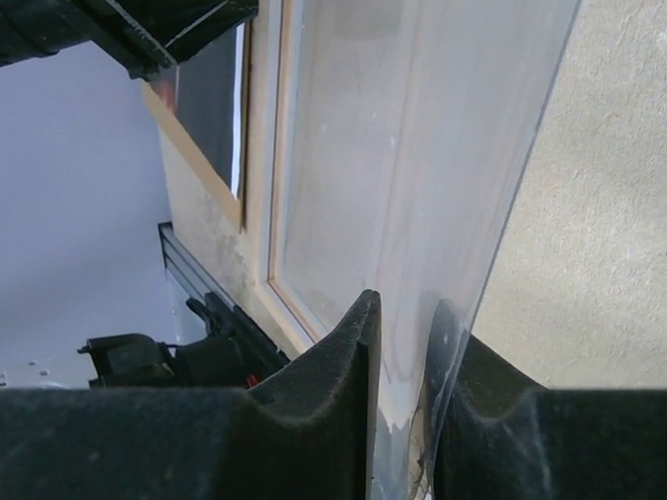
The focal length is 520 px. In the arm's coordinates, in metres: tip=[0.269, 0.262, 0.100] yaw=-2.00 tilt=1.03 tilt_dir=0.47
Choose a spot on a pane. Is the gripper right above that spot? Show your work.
Pane: at (435, 32)
Where the gripper would land: (580, 242)
Offset right in the image: about -0.081 m
Offset up in the image: about 0.079 m
Image right, in the arm's axes = (cos(yaw), sin(yaw)) = (cos(-2.00), sin(-2.00)) = (-0.416, -0.909)
Image up, in the arm's axes = (-sin(yaw), cos(yaw)) = (0.909, -0.416)
Move = offset right * image right + offset up * image up = -0.081 * (-0.416, -0.909) + 0.079 * (0.909, -0.416) = (0.106, 0.041) m
New position = tip + move = (0.269, 0.262) + (0.106, 0.041) = (0.375, 0.303) m
Length of the move = sqrt(0.106^2 + 0.041^2) = 0.114 m
Lined up (within 0.02 m)? 0.114 >= 0.02, so no
